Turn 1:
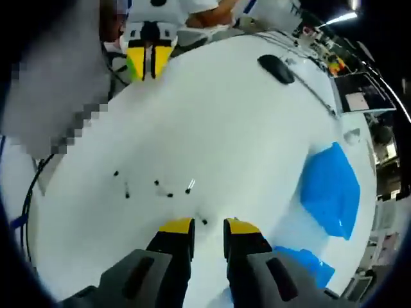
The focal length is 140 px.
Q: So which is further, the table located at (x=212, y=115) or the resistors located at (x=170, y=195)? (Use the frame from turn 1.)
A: table
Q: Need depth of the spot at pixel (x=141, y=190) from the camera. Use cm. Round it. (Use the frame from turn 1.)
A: 13
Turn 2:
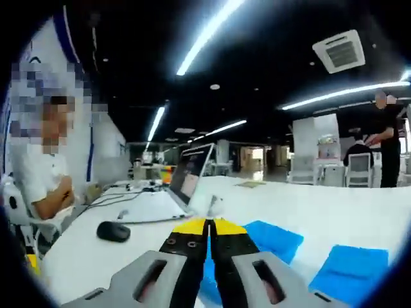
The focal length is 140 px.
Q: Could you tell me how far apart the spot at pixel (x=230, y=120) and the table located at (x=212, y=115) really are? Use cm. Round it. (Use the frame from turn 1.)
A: 3
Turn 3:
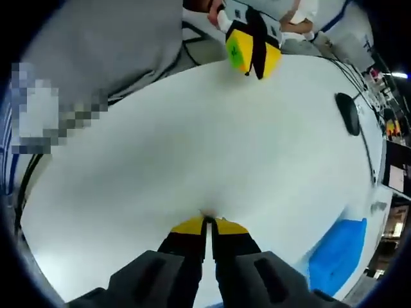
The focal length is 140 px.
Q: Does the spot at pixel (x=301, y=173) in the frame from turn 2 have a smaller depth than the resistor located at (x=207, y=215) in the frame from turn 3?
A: no
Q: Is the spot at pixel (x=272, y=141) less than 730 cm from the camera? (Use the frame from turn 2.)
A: yes
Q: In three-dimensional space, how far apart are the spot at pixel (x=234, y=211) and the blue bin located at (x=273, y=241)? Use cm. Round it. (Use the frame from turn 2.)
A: 26
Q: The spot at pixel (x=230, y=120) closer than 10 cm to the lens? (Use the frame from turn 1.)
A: no
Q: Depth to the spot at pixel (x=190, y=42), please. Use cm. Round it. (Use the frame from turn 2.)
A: 155
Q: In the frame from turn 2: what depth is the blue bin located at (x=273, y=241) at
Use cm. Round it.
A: 20
